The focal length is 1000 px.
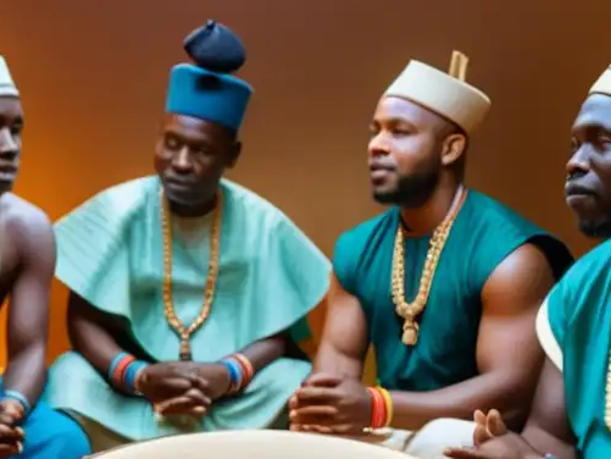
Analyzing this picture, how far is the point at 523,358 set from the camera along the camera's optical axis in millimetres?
3242

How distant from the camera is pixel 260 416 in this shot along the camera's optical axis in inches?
138

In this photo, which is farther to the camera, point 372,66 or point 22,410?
point 372,66

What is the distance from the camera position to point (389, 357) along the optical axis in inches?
137

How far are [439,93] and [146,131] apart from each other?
1.55 metres

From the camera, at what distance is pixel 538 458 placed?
2.35m

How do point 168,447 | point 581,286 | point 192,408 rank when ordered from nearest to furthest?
point 168,447 < point 581,286 < point 192,408

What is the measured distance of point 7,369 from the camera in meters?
3.34

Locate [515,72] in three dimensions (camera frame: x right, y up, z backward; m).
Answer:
(0.86, 0.65, -4.30)

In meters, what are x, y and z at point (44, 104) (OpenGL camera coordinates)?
(-1.15, 0.55, -4.34)

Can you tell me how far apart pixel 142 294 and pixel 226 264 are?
1.11 feet

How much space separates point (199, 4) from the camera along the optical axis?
4353mm

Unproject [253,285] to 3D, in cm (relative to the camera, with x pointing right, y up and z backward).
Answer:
(-20, -21, -378)

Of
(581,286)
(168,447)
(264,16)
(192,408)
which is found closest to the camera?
(168,447)

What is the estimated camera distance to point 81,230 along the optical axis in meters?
3.70

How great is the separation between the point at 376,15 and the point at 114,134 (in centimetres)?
125

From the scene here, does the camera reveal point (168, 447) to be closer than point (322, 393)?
Yes

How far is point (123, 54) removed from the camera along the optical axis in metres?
4.36

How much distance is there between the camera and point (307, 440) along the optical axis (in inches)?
81.1

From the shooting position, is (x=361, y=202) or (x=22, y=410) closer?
(x=22, y=410)

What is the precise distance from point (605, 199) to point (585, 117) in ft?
0.72

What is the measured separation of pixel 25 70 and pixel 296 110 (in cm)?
120

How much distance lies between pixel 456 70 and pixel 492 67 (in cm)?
86
